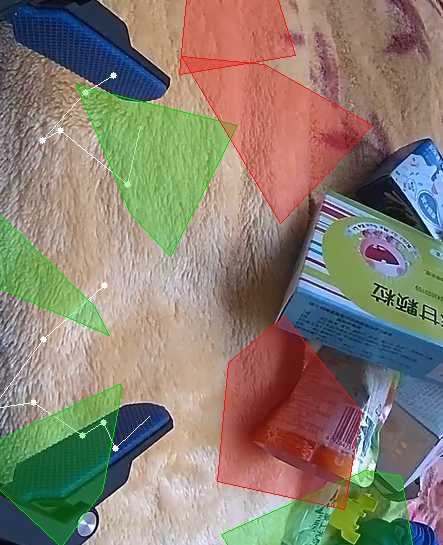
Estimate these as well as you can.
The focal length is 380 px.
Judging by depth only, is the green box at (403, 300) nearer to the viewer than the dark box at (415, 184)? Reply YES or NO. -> YES.
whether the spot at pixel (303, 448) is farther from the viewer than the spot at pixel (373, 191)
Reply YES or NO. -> NO.
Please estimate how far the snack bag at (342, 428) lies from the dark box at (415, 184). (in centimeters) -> 15.6 centimeters.
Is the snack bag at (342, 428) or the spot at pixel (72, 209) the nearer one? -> The spot at pixel (72, 209).
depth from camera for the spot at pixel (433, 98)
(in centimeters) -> 28.4 centimeters.
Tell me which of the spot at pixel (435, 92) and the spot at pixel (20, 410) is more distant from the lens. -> The spot at pixel (435, 92).
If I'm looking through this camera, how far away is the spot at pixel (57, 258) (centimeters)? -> 13.8 centimeters.
